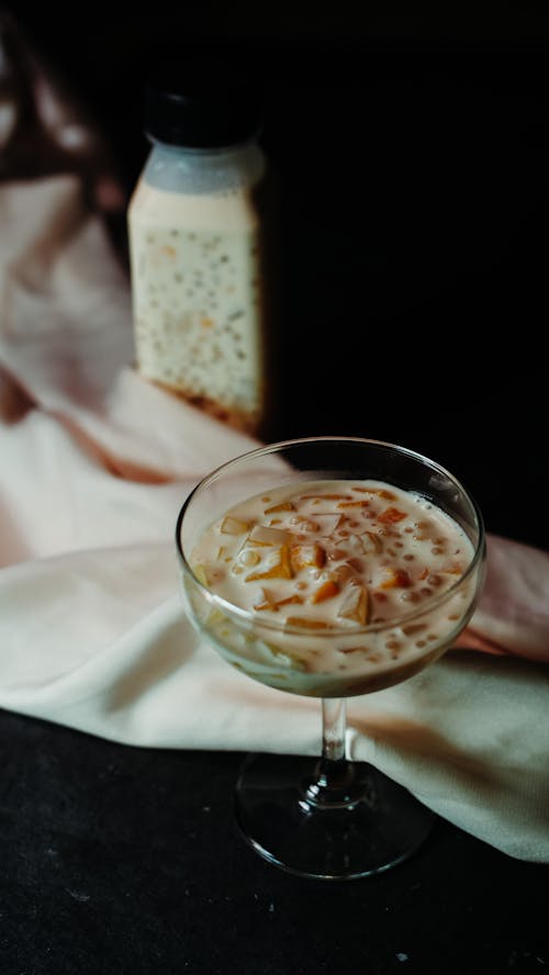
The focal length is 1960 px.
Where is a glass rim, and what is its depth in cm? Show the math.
Location: (334, 628)
Edge pixels: (176, 545), (483, 545)
Apparent span = 483 − 176 = 307 px
Physical span ≈ 9.5 cm
Depth = focal length × physical span ÷ apparent span = 1960 × 9.5 ÷ 307 = 60.7 cm
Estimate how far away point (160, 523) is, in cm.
75.8
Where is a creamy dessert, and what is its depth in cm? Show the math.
Location: (332, 585)
Edge pixels: (189, 590), (472, 581)
Apparent span = √((472 − 189)² + (590 − 581)²) = 283 px
Physical span ≈ 9.2 cm
Depth = focal length × physical span ÷ apparent span = 1960 × 9.2 ÷ 283 = 63.7 cm
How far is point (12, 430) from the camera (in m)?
0.812
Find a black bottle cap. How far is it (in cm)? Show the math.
Location: (202, 103)
Edge pixels: (145, 103), (261, 104)
Apparent span = √((261 − 145)² + (104 − 103)²) = 116 px
Physical span ≈ 4.5 cm
Depth = focal length × physical span ÷ apparent span = 1960 × 4.5 ÷ 116 = 76.0 cm
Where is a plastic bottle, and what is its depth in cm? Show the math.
Location: (203, 245)
Edge pixels: (197, 64), (213, 413)
Apparent span = √((213 − 197)² + (413 − 64)²) = 349 px
Physical span ≈ 14.0 cm
Depth = focal length × physical span ÷ apparent span = 1960 × 14.0 ÷ 349 = 78.6 cm
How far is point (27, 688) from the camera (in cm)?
72.0
